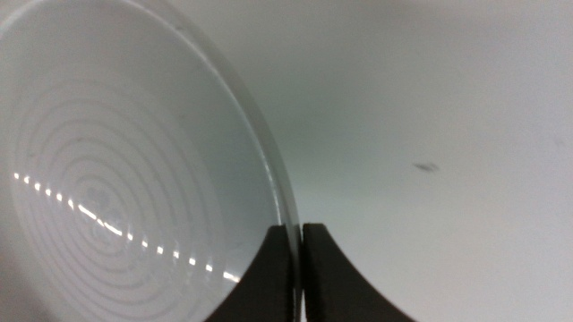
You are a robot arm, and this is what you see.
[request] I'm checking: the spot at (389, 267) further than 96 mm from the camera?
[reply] Yes.
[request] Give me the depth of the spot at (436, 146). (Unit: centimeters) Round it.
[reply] 19 cm.
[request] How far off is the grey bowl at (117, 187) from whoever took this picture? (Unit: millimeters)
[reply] 161 mm.
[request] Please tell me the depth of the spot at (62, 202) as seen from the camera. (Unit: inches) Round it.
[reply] 7 in.
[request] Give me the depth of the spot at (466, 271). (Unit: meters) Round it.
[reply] 0.20 m.
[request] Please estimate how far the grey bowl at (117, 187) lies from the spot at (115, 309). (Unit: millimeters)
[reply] 60 mm.
